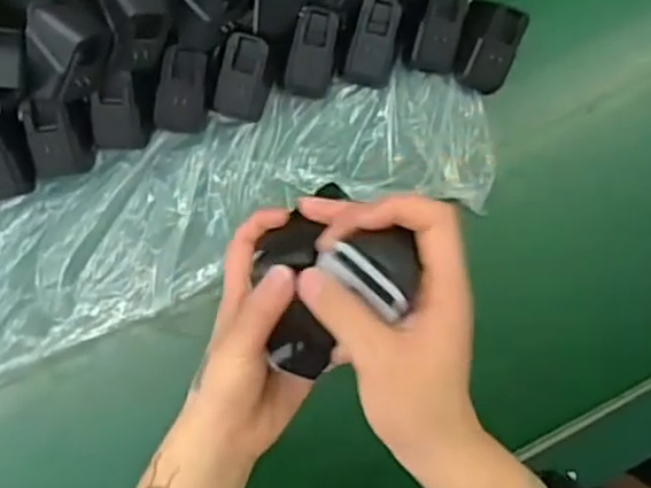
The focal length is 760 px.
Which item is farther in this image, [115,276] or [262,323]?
[115,276]

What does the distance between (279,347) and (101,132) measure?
9.24 inches

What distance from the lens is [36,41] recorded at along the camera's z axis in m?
0.483

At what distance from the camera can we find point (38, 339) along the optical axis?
1.864ft

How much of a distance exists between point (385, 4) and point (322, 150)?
0.395 feet

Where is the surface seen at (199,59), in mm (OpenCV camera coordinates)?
(-89, -131, 535)

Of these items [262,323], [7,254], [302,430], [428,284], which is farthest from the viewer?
[302,430]

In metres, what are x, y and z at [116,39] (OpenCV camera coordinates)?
(-0.136, -0.133, 0.493)

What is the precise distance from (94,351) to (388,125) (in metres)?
0.284

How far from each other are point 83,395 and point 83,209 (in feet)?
0.493

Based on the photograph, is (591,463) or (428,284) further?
(591,463)

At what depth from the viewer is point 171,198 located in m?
0.575

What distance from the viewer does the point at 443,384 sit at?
0.352 metres

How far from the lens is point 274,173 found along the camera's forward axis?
1.907 feet

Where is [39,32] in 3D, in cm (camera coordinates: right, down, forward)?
(-18.0, -13.3, 48.0)

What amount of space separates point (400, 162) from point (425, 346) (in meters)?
0.260

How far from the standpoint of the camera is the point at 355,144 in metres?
0.589

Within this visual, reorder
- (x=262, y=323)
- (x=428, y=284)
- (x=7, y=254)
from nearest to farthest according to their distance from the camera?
(x=428, y=284) → (x=262, y=323) → (x=7, y=254)

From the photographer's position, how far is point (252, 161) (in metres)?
0.580

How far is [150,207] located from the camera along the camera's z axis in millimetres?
574

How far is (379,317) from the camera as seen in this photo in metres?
0.355

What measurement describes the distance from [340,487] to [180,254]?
9.52 inches

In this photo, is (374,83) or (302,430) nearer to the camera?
(374,83)
